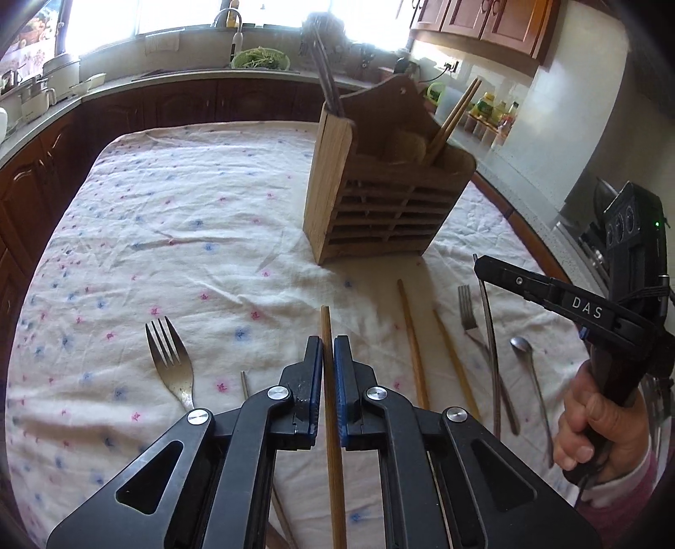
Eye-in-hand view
Depth estimate for the spot at x=472, y=107, please. A rough figure will do. Tell me briefly. Roughly 95 centimetres from the viewpoint.
Estimate the camera's range to the spot at x=332, y=318. A rough figure will do. Tell me briefly. It's roughly 22 centimetres from the lens.
Guess how far the spot at x=319, y=149 is from the lens. A rough figure will do. Tell me briefly. That's 22 centimetres.
What's the depth to the spot at x=230, y=424? A rough figure will do. Tell me briefly. Its depth is about 6 centimetres.
Verify: the spot at x=233, y=389 has smaller depth from the camera than the spot at x=498, y=251. Yes or no? yes
